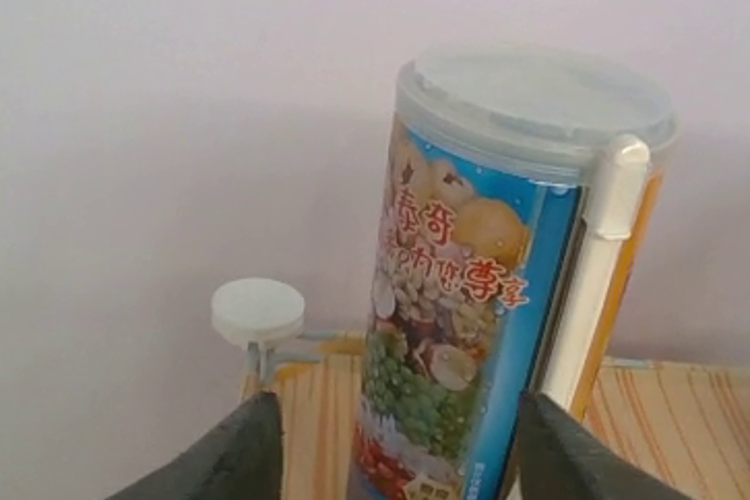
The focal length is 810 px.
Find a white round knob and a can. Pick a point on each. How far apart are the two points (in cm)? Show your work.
White round knob: pixel (253, 313), depth ≈ 30.9 cm
Can: pixel (501, 127), depth ≈ 16.6 cm
Offset in the image plane ≈ 8.7 cm
Depth offset = 30.9 − 16.6 = 14.3 cm
Distance = √(offset in the image plane² + depth offset²) = √(8.7² + 14.3²) = 16.7 cm
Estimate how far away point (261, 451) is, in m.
0.126
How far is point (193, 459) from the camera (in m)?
0.111
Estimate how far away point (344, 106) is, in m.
0.388
